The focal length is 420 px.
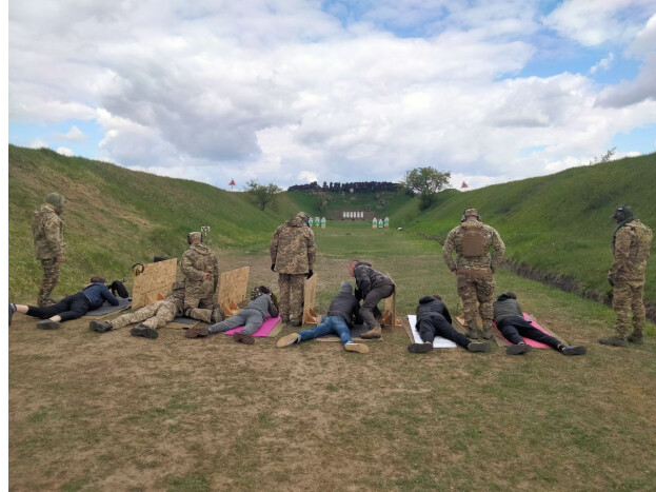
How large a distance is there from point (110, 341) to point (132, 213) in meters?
22.7

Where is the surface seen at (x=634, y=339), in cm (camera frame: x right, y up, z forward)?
(671, -205, 905)

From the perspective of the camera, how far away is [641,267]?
8.84m

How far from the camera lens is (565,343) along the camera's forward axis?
8.76 m

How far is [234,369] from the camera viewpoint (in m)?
7.38

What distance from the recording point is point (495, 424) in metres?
5.51

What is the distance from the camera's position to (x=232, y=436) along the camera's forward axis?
5136 mm

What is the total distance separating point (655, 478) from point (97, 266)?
1817cm

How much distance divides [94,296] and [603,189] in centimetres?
3049

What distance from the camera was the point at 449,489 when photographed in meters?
4.20

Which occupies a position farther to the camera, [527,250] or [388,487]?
[527,250]

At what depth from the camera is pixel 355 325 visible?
10.5 metres

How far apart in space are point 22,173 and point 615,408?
1197 inches

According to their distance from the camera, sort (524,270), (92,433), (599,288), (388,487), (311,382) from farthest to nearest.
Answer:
1. (524,270)
2. (599,288)
3. (311,382)
4. (92,433)
5. (388,487)

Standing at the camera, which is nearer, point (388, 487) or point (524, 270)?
point (388, 487)

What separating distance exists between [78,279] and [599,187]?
103 ft

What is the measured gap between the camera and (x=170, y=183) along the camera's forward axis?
48.7m

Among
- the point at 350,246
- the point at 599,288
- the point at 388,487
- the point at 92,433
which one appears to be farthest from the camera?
the point at 350,246

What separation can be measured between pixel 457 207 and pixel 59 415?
56622 millimetres

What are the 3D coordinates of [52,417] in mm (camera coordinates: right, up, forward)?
(-3579, -2229, 5514)

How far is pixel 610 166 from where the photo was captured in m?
32.1

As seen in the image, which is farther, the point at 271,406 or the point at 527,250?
the point at 527,250

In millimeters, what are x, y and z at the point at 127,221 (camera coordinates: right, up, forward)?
(-12414, 1499, 26288)
